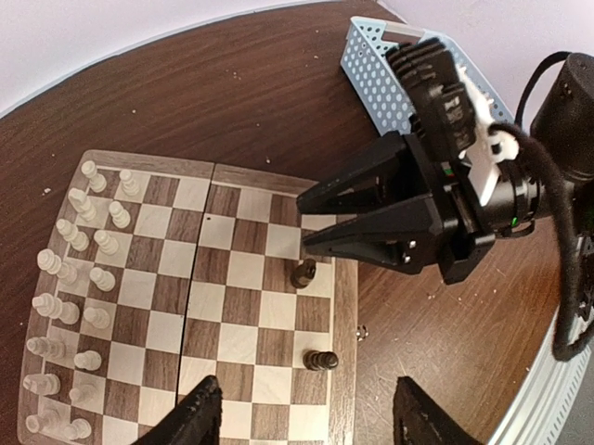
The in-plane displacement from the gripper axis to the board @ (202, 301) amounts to 8.4 centimeters to the left and 6.1 centimeters down.
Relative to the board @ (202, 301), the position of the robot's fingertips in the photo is lower.
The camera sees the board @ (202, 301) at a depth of 23.6 centimeters.
